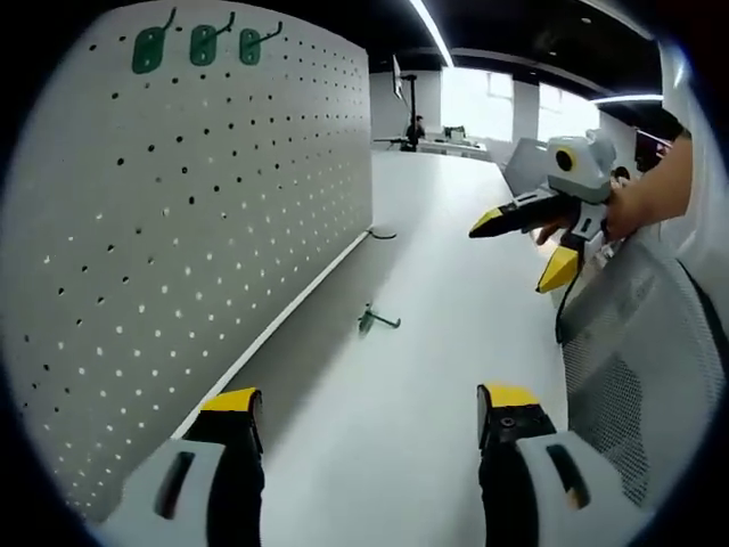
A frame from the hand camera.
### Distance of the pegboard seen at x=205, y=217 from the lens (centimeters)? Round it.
It's 16 centimeters away.

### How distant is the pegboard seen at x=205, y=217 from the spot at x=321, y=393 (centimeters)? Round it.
Straight line: 19 centimeters.

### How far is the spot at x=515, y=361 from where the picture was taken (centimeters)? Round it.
Close to 22 centimeters.

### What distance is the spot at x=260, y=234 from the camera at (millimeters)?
Approximately 227 millimeters.

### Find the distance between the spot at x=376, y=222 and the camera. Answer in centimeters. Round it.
It's 53 centimeters away.

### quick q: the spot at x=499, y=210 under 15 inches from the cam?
yes

